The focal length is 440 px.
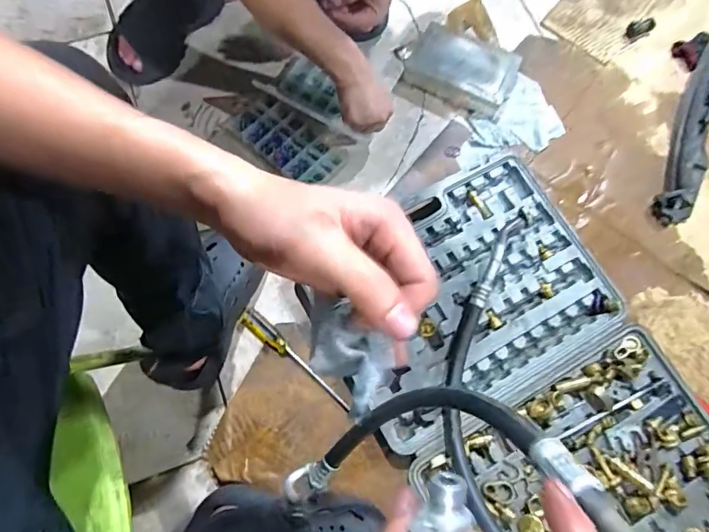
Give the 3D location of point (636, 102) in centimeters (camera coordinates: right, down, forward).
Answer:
(56.8, -32.9, 88.8)

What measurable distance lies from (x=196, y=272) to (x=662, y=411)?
718 mm

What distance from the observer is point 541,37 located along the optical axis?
3.019 ft

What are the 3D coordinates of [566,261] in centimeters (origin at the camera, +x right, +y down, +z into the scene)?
(36.2, -0.7, 75.5)

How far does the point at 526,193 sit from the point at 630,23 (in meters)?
0.499

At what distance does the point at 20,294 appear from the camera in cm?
32.9

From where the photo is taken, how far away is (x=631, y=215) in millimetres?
824

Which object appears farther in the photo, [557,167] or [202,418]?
[557,167]

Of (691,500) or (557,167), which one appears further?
(557,167)

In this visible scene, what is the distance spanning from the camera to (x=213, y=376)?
0.663 m

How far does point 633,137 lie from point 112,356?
996 millimetres

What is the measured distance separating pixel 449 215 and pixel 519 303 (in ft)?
0.615

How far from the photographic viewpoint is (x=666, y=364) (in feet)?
2.342

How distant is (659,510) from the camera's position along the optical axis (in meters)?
0.653

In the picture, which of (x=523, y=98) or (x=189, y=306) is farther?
(x=523, y=98)

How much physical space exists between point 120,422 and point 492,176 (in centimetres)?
73.1

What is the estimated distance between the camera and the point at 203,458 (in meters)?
0.668

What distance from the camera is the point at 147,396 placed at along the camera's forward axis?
2.248 ft

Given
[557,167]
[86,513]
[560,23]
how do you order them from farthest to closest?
[560,23] → [557,167] → [86,513]

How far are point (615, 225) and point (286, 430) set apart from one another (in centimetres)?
68.7

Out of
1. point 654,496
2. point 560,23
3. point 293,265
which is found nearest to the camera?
point 293,265

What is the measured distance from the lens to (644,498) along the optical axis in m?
0.636

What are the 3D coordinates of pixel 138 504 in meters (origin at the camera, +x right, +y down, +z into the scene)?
(-0.314, 0.347, 0.641)
